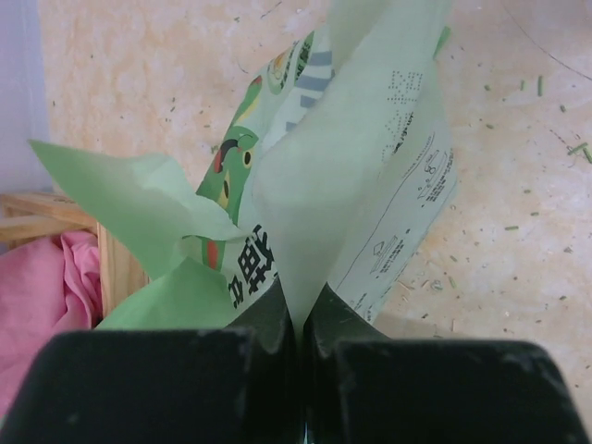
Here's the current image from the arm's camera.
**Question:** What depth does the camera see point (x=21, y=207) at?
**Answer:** 0.473 m

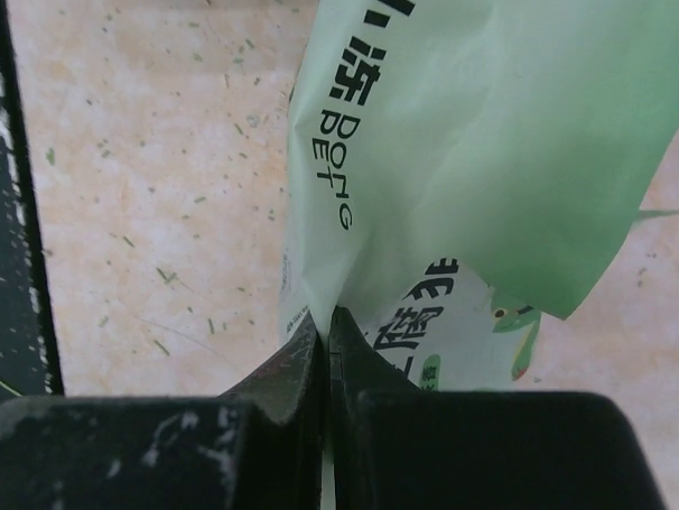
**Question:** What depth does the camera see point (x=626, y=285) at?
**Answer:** 0.335 m

